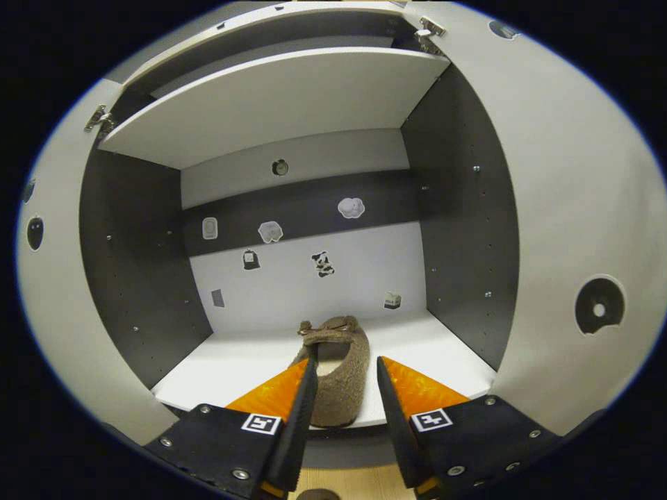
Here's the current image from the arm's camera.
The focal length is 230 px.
* **the point at 233,137 vs the point at 494,328 closest:** the point at 494,328
* **the point at 430,224 vs the point at 333,108 closest:** the point at 333,108
* **the point at 467,237 vs the point at 490,171 closest:** the point at 490,171
* **the point at 333,343 depth:** 11 in
* **direct distance the point at 430,224–the point at 333,343:** 11 in
